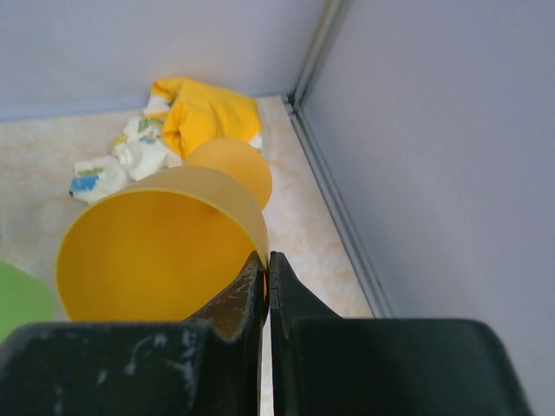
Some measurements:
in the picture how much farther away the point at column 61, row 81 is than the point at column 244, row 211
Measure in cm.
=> My estimate is 39.7 centimetres.
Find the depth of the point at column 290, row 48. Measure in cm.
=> Close to 62.8 centimetres.
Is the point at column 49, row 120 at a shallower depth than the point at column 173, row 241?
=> Nope.
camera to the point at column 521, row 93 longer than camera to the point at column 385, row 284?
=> Nope.
